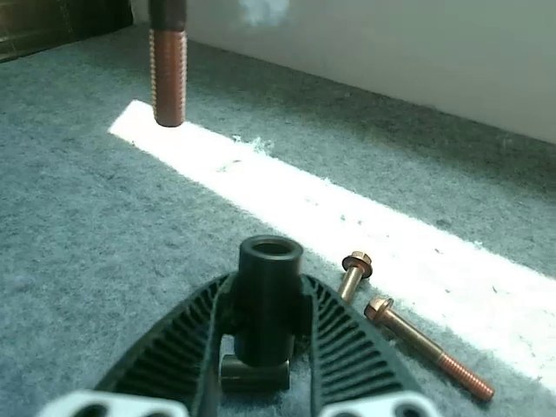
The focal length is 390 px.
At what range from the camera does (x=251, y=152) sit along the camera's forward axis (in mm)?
369

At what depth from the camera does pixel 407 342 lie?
22.0 cm

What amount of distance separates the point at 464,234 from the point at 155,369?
0.259m

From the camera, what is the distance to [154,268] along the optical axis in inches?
10.33

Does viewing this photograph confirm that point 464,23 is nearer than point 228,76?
Yes

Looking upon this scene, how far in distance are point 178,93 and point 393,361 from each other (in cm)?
9.1

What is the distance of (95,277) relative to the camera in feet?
0.840

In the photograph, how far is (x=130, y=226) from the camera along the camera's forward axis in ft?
0.961

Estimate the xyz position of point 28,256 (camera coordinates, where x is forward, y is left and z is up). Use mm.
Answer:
(269, 178, -33)

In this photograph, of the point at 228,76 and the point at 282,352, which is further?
the point at 228,76

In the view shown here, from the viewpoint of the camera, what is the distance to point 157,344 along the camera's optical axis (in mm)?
90

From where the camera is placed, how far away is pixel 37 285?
0.251 m

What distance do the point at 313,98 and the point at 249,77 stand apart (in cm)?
9.7

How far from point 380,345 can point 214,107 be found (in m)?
0.390

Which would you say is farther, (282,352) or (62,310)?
(62,310)

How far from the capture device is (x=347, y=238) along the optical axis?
0.284 m

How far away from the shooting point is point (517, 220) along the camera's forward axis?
11.81 inches

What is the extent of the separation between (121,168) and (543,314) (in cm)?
33.7

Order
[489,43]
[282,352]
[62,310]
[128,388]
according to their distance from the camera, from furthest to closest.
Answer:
1. [489,43]
2. [62,310]
3. [282,352]
4. [128,388]

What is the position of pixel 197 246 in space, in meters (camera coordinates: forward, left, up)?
(0.277, 0.064, -0.026)

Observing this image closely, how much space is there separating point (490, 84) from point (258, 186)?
255 mm

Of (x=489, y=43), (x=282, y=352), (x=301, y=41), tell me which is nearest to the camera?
(x=282, y=352)

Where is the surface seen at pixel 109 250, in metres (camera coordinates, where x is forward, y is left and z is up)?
(0.274, 0.124, -0.029)
